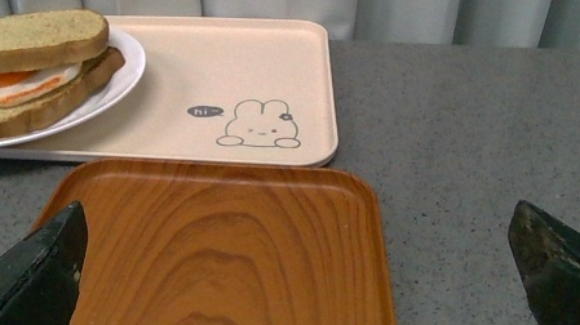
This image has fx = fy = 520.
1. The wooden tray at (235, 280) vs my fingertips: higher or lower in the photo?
lower
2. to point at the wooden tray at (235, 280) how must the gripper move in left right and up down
1.5 centimetres left and 18.4 centimetres down
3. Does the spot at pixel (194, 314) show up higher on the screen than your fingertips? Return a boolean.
false
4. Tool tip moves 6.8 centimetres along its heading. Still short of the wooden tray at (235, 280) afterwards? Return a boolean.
true
